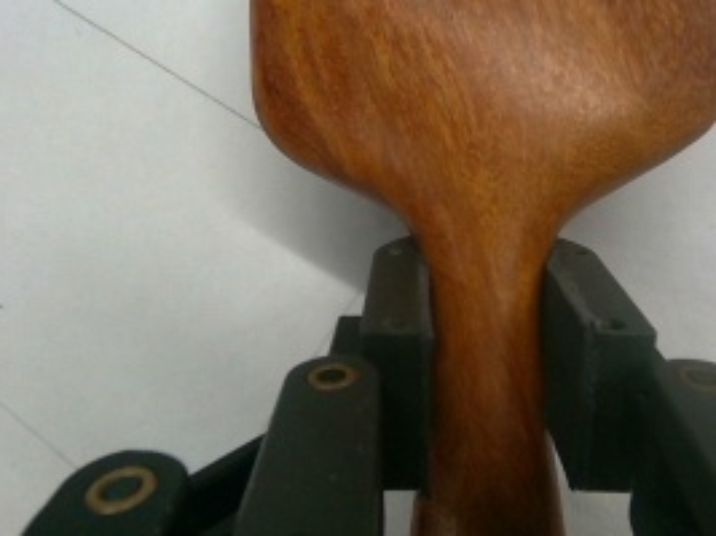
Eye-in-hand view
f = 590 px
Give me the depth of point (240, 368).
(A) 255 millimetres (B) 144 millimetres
(B)
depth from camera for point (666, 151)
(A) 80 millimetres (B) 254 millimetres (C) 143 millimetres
(A)
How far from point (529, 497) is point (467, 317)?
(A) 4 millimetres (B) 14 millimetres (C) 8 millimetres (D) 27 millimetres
(D)
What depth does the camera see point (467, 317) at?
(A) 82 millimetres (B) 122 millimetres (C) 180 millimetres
(A)
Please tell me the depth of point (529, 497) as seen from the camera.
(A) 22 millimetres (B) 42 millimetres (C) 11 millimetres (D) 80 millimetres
(D)
